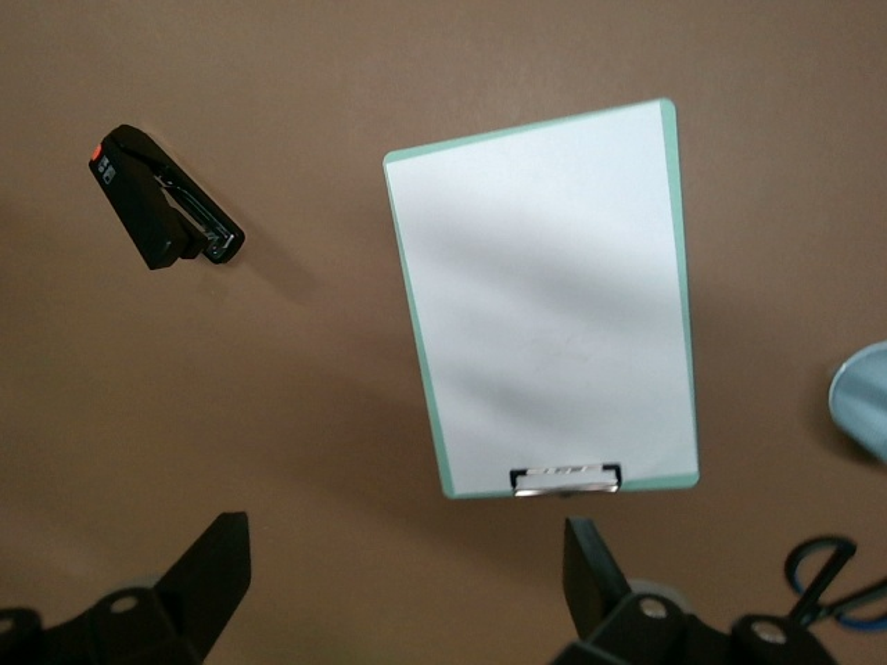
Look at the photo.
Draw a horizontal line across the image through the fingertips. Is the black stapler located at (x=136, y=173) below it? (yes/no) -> No.
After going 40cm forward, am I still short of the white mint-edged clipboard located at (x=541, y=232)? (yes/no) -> No.
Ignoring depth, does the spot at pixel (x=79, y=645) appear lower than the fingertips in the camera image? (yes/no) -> Yes.
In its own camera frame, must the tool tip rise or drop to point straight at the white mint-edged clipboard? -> Up.
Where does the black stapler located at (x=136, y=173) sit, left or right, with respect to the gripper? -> Left.
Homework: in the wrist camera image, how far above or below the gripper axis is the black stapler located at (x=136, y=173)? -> Up 15.6cm.
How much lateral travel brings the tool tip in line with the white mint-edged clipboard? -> Right 8.7cm.
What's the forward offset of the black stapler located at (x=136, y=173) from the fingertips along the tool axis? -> 27.8cm.
